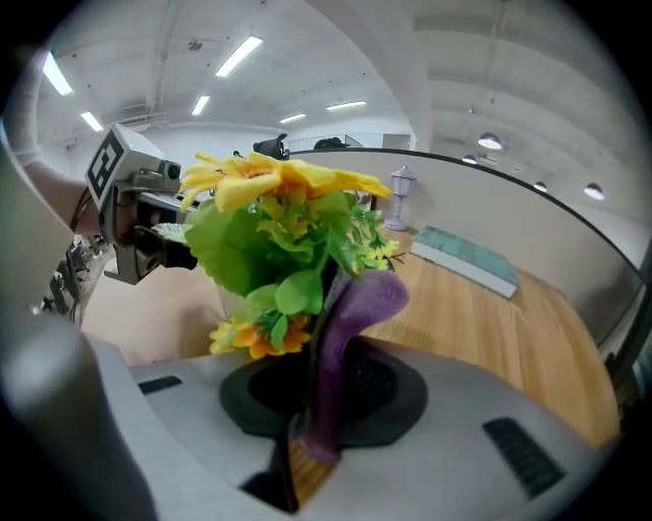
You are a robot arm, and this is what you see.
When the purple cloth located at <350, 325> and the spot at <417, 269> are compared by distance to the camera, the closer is the purple cloth located at <350, 325>.
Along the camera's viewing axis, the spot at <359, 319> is 8.2 centimetres out.
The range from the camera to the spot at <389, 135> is 354.3 centimetres.
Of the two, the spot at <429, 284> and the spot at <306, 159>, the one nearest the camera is the spot at <429, 284>.
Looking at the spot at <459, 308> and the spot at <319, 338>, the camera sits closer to the spot at <319, 338>.
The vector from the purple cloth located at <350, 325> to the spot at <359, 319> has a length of 0.6 centimetres.
